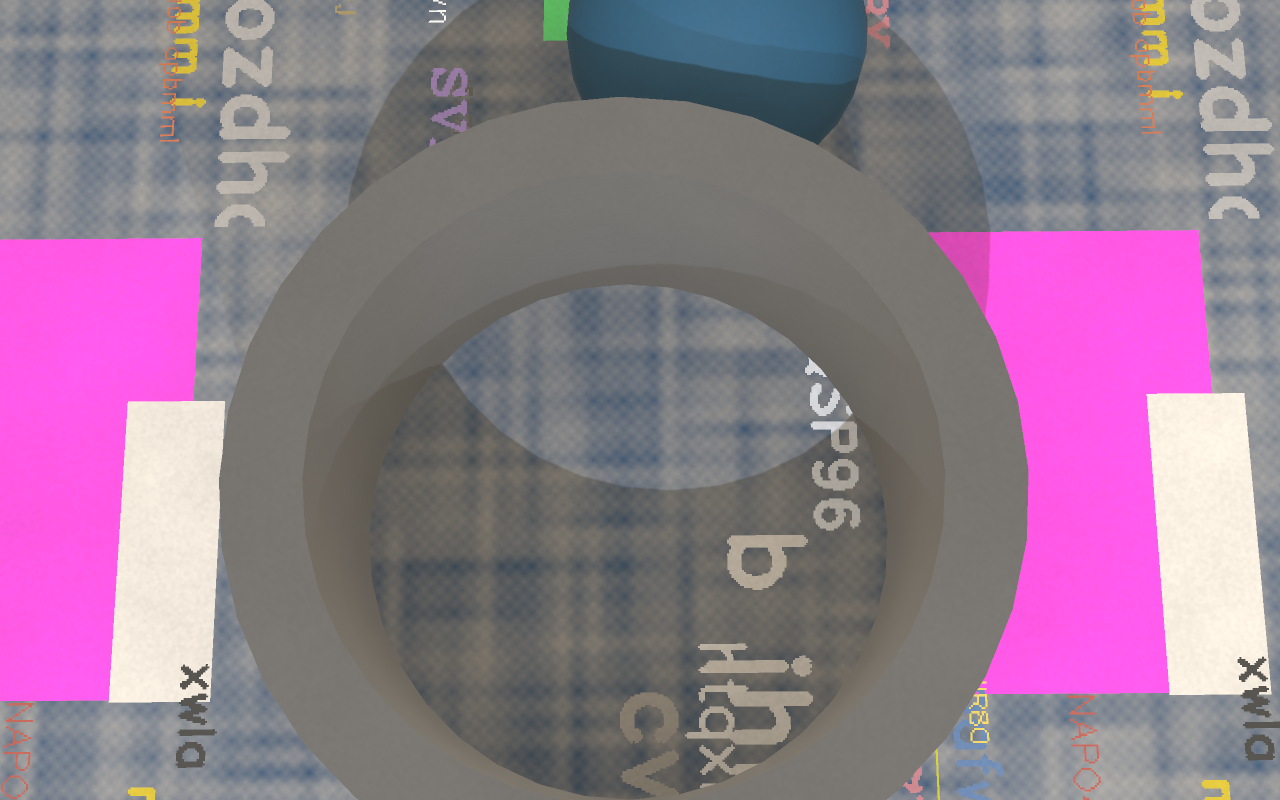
Range to the spot at (831, 143)? -> ~25.5 centimetres
Please determine how far apart the spot at (831, 143) and the spot at (348, 355) are. -> ~9.0 centimetres
Judge whether the spot at (722, 16) lies more than 9.2 centimetres away from the camera. -> yes
Between the spot at (348, 355) and the spot at (1036, 201), which is nearer the lens? -> the spot at (348, 355)
I'd like the distance from the camera to the spot at (373, 357). -> ~21.6 centimetres
What is the distance between the camera and the spot at (341, 386)? -> ~20.7 centimetres
what's the real distance the spot at (722, 16) to the spot at (341, 386) -> ~6.9 centimetres
Measure how far the spot at (1036, 201) and the spot at (920, 216) are from each other. -> ~1.8 centimetres
